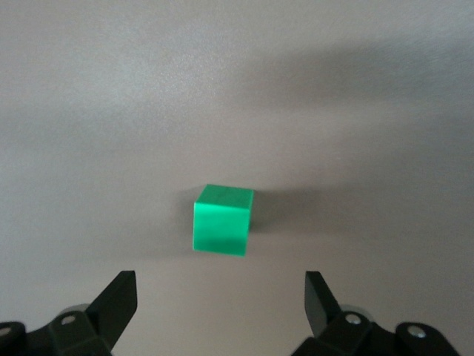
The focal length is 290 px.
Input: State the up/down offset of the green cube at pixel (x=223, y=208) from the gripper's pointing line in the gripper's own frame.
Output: Moving 4.4 cm up aligns it.
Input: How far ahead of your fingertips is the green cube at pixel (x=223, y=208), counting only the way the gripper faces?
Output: 1.7 cm from the fingertips.
